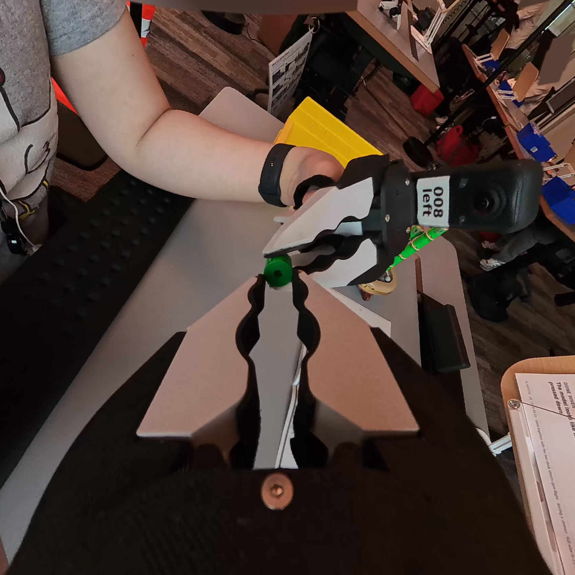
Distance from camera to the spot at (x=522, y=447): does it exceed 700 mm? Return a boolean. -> false
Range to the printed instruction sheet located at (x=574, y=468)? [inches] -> Depth: 12.1 in.
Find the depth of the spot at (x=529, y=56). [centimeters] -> Its depth is about 374.7 cm.
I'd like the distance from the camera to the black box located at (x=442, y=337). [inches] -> I'd estimate 21.6 in.
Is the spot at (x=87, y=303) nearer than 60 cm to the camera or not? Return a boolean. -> true
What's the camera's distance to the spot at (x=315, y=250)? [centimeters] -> The depth is 22.6 cm.
